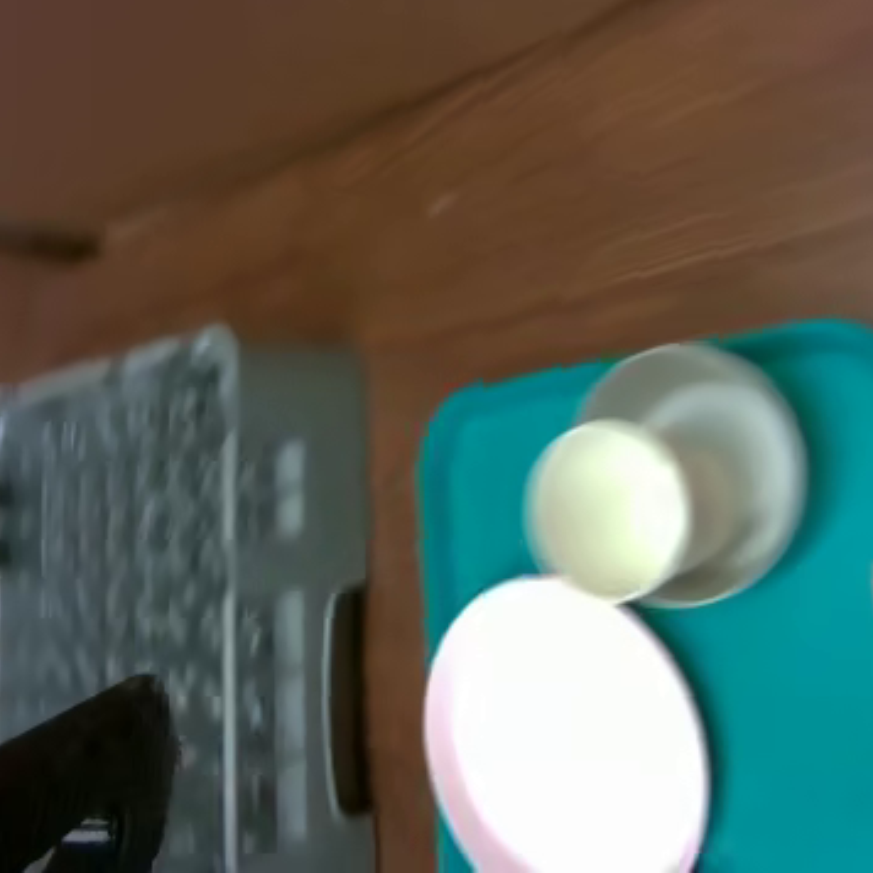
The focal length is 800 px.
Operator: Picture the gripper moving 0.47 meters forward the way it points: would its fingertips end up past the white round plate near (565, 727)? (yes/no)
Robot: Yes.
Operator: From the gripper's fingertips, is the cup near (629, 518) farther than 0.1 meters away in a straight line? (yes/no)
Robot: Yes.
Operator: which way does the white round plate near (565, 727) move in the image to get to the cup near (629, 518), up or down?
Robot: Up.
